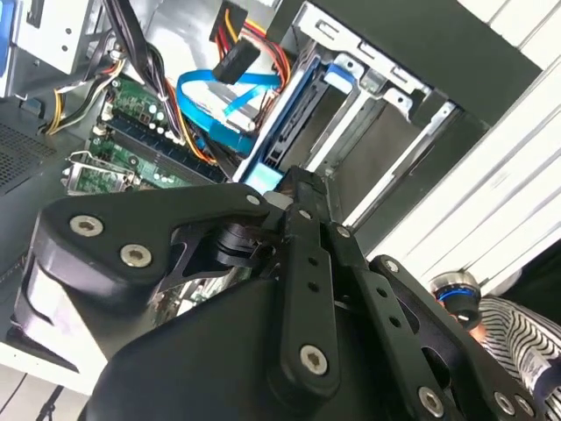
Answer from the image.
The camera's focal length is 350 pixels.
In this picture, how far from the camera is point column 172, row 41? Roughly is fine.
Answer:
Roughly 34 centimetres.
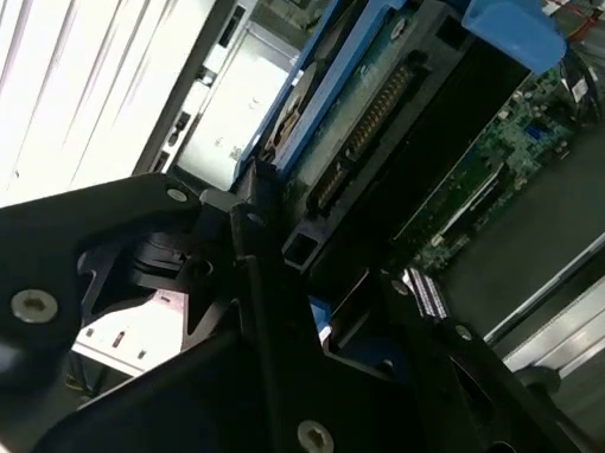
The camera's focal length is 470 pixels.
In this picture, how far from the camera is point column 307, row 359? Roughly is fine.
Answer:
Roughly 8 centimetres.
